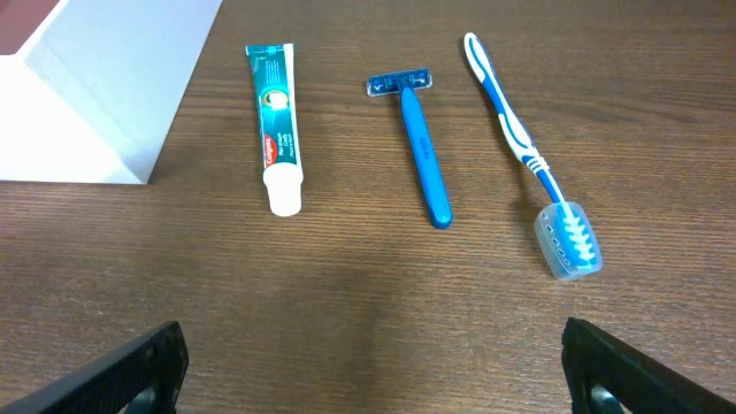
Aligning the claw with the toothpaste at column 271, row 56 in the gripper's own frame takes 67 mm to the left and 58 mm up.
Along the tool axis, the white-and-blue toothbrush at column 566, row 236 sits beyond the tool tip by 81 mm.
The remaining forward travel before the fingers are even with the toothpaste at column 271, row 56 is 211 mm.
To line the gripper up with the white-and-blue toothbrush at column 566, row 236, it needs to move 94 mm to the right.
